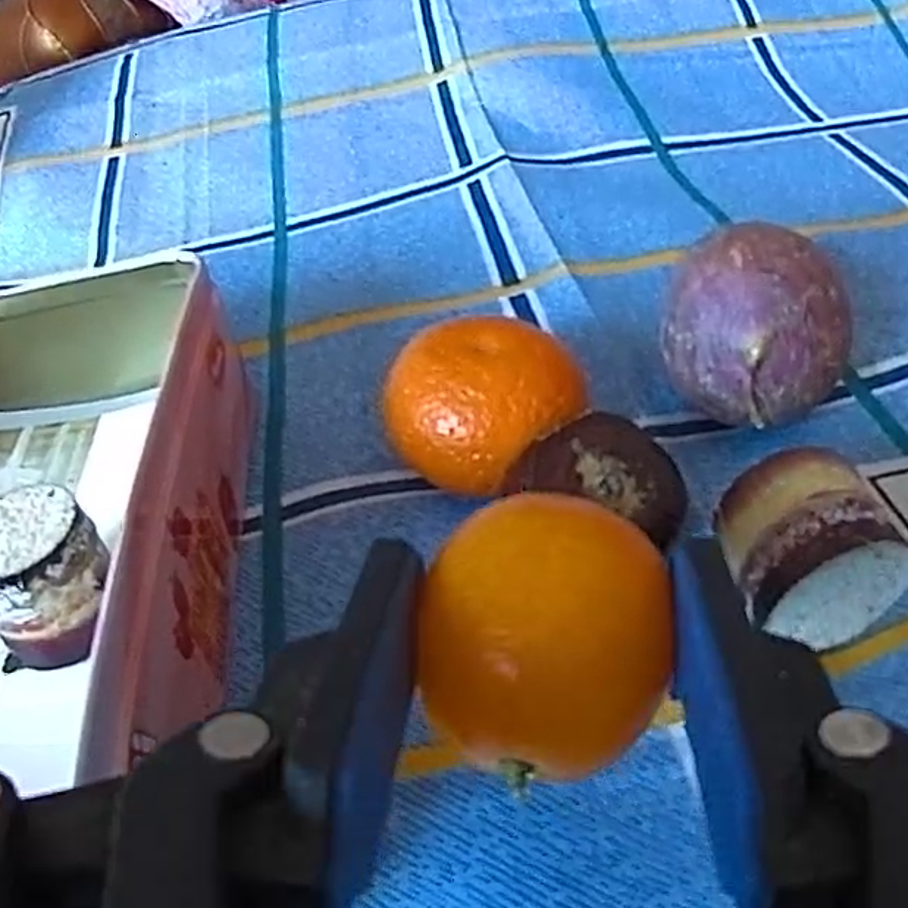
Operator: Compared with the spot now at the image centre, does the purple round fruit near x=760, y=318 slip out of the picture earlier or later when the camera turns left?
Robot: Earlier
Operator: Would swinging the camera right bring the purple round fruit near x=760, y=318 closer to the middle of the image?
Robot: Yes
